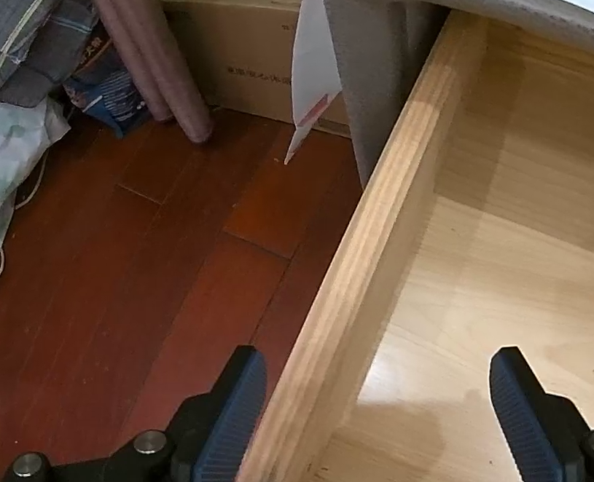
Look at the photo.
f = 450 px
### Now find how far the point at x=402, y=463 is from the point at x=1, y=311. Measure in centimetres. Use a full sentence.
The direct distance between the point at x=1, y=311 and the point at x=402, y=463 works out to 77.4 centimetres.

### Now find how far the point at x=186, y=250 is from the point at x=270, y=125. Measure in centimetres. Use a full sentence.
The direct distance between the point at x=270, y=125 and the point at x=186, y=250 works out to 22.6 centimetres.

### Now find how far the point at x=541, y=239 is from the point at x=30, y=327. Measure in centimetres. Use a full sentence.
The direct distance between the point at x=30, y=327 and the point at x=541, y=239 works out to 75.0 centimetres.

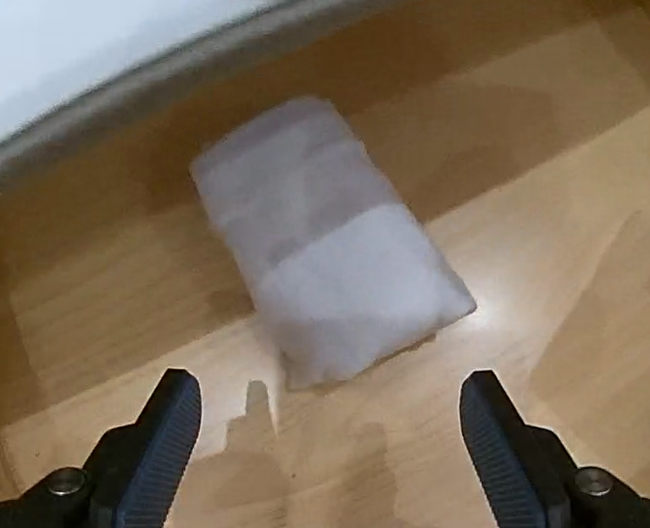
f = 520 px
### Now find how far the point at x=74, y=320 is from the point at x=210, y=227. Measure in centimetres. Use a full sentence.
The direct distance between the point at x=210, y=227 and the point at x=74, y=320 works out to 6.8 centimetres.

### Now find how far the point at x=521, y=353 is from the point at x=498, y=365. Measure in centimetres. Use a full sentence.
The direct distance between the point at x=498, y=365 and the point at x=521, y=353 works out to 1.0 centimetres.

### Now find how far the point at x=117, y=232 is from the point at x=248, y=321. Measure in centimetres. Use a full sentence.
The direct distance between the point at x=248, y=321 and the point at x=117, y=232 works out to 6.7 centimetres.

